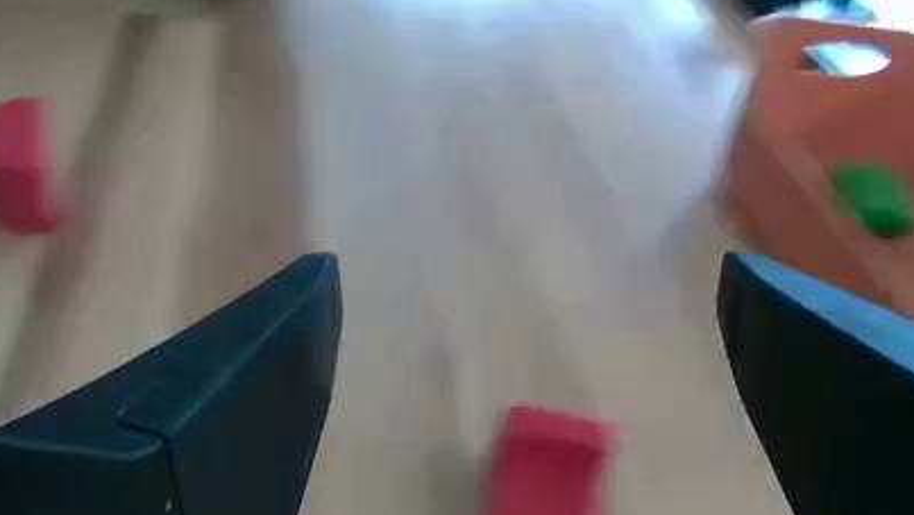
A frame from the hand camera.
Q: As viewed from the wrist camera, by how much is the red block at column 554, row 448 above or below the gripper's line?
[1] down 8.8 centimeters
[2] up 8.8 centimeters
A: 1
Q: If we only count the gripper's forward direction, how far is the red block at column 554, row 448 from the fingertips?
[1] 3.4 centimeters
[2] 11.8 centimeters
[3] 1.8 centimeters
[4] 6.3 centimeters
A: 4
